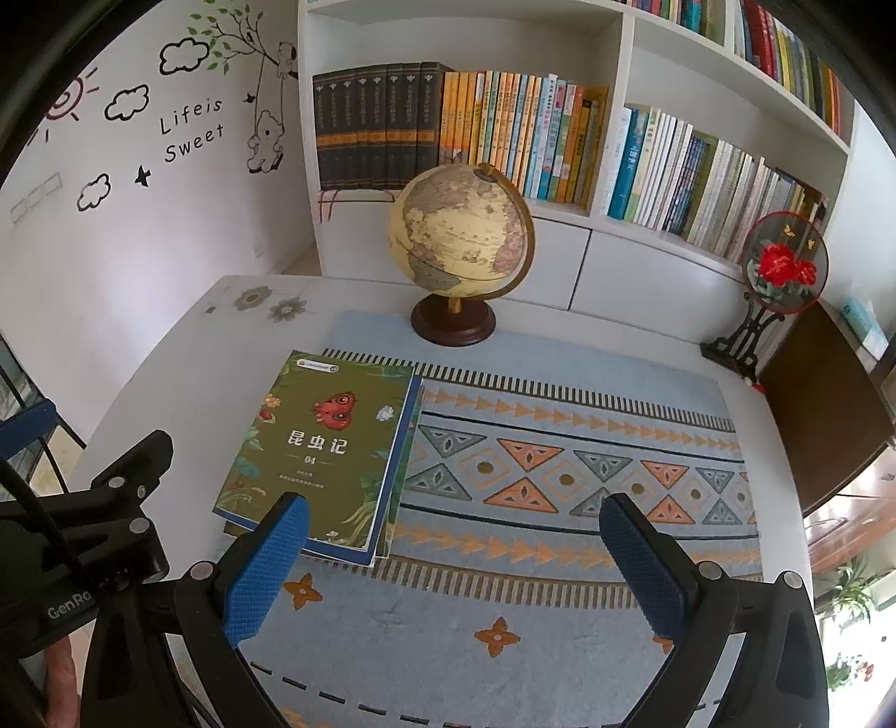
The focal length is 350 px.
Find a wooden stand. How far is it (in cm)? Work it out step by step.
Position in the image: (453, 323)
Edge pixels: (411, 316), (495, 327)
Size in the image = √((495 − 411)² + (327 − 316)²) = 85 px
True size ≈ 13.7 cm
Distance = focal length × true size ÷ size in the image = 350 × 13.7 ÷ 85 = 56.4 cm
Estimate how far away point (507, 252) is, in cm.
39.2
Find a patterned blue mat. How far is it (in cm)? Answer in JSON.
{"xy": [566, 460], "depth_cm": 40.7}
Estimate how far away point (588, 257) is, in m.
0.529
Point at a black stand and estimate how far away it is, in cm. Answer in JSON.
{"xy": [738, 347], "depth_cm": 52.1}
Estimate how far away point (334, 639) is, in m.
0.261
